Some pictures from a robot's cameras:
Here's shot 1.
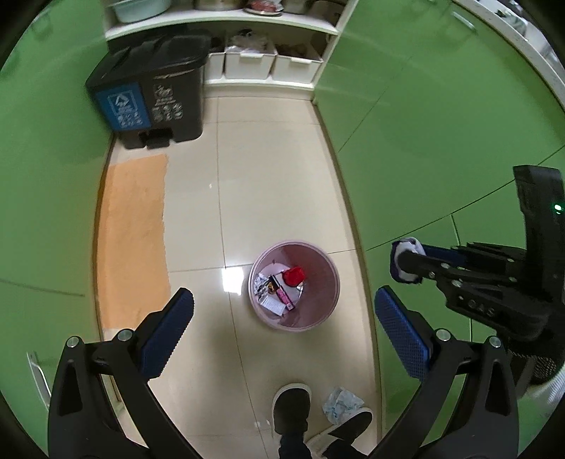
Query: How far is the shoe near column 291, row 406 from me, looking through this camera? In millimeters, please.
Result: Close to 498 mm.
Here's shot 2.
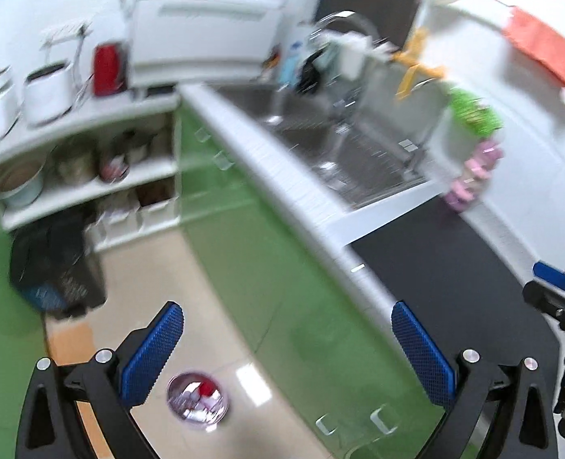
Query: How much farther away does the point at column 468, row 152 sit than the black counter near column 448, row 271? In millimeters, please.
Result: About 169 mm further away.
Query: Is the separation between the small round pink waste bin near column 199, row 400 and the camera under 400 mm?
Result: No.
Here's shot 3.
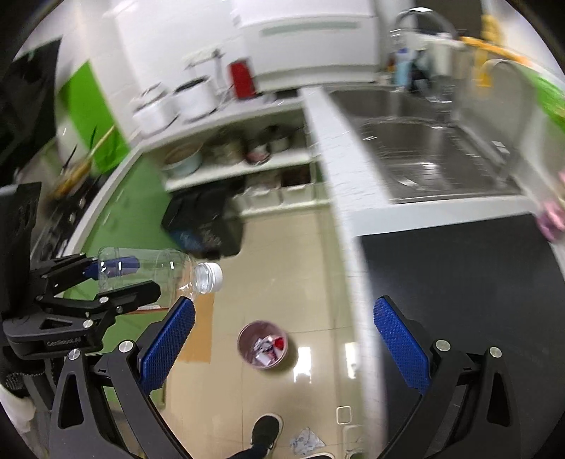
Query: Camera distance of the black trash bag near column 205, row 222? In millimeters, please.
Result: Somewhere near 1091 mm.
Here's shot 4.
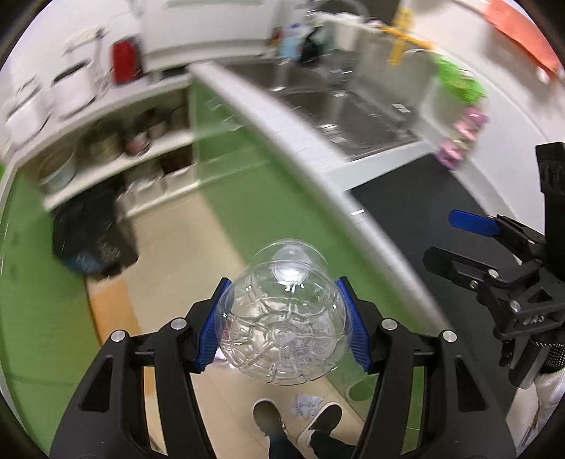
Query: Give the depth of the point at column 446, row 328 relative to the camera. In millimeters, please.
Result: Estimated at 229 mm.
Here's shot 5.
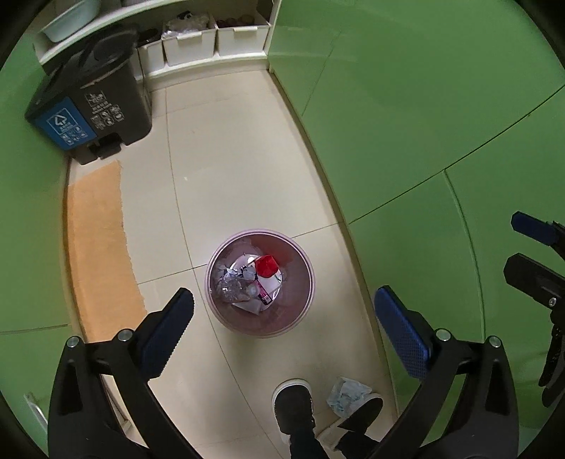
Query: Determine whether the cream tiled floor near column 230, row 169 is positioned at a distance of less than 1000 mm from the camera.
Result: Yes.
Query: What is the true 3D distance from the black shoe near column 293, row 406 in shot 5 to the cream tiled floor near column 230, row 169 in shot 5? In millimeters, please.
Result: Best guess: 748 mm.
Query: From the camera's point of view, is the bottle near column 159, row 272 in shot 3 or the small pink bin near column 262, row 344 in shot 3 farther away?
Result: Looks like the small pink bin.
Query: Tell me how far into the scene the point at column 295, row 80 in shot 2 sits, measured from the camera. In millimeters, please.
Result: Somewhere near 938 mm.
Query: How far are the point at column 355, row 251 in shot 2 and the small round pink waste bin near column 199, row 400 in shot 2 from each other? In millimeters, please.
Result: That's roughly 866 mm.
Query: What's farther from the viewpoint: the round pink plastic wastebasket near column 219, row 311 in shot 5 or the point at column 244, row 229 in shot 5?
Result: I'd go with the point at column 244, row 229 in shot 5.
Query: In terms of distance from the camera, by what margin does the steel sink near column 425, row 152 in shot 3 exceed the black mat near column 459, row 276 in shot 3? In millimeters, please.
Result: The steel sink near column 425, row 152 in shot 3 is 331 mm farther back.
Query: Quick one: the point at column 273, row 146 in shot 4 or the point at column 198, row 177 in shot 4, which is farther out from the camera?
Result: The point at column 198, row 177 in shot 4 is further away.
